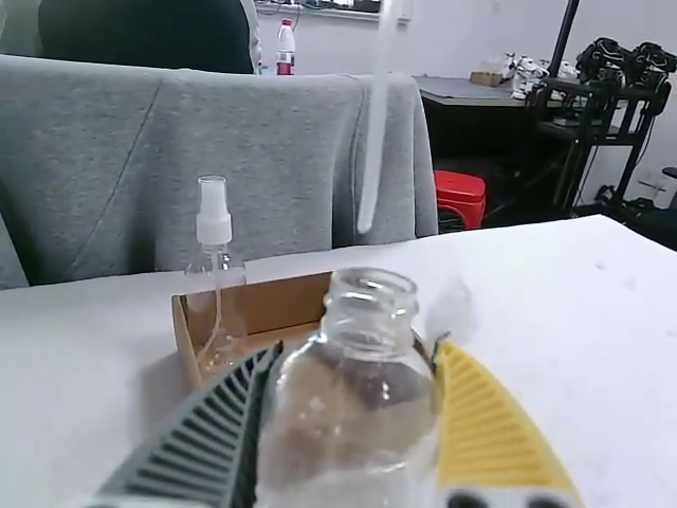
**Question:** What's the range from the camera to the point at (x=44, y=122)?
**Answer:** Depth: 40.8 cm.

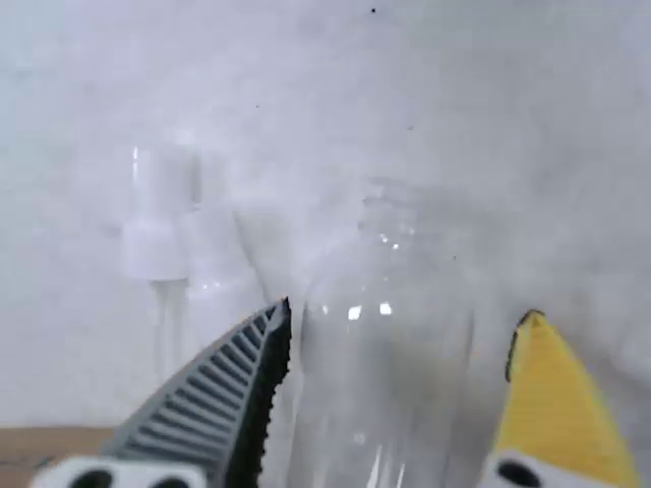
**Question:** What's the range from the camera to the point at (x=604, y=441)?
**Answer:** Depth: 8.2 cm.

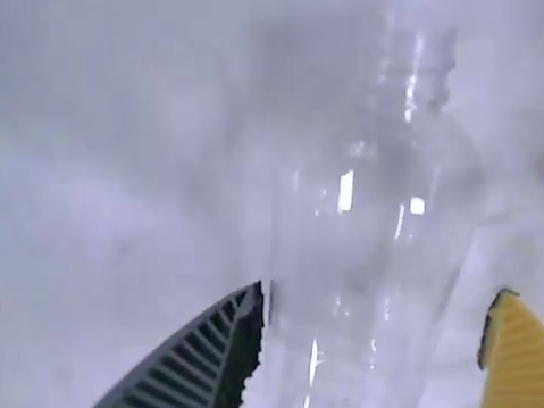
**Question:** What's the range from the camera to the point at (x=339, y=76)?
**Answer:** Depth: 11.9 cm.

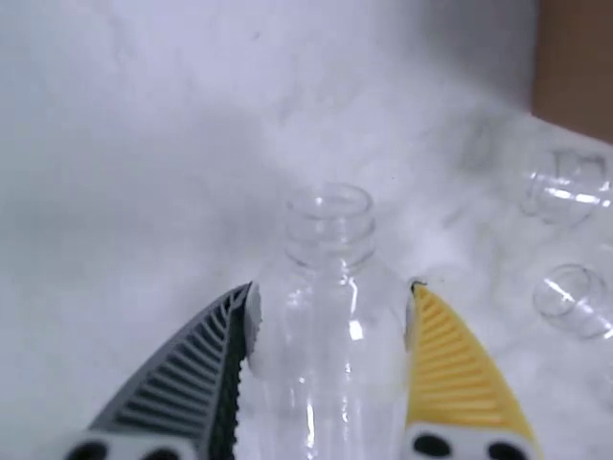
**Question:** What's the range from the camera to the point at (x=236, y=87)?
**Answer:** Depth: 12.3 cm.

